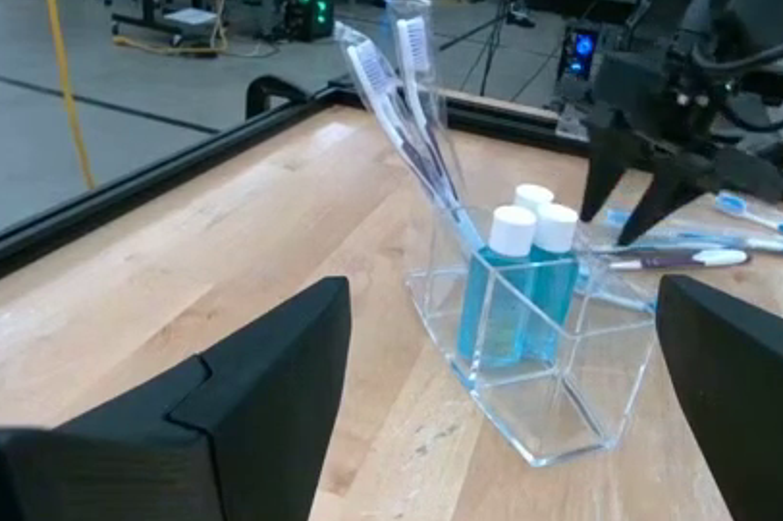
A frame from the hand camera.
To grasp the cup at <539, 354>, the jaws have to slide right.
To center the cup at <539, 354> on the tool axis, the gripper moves 1.8 in right and 6.4 in down.
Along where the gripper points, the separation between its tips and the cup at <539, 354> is 8.5 in.
